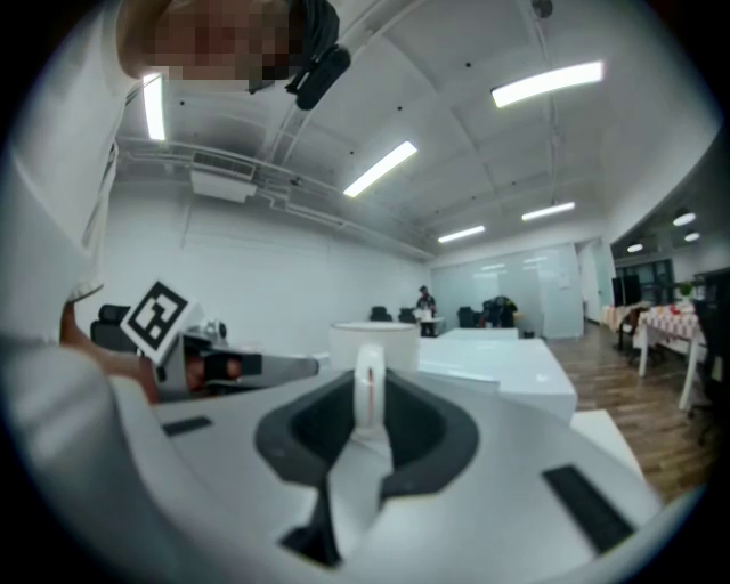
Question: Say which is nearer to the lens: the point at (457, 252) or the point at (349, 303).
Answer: The point at (349, 303).

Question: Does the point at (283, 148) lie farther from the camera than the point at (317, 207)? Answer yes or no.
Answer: No.

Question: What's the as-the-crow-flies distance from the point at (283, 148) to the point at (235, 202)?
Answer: Approx. 1.37 meters.

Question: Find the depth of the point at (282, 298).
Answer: Approx. 3.10 meters.

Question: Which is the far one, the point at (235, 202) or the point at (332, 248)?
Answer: The point at (332, 248).

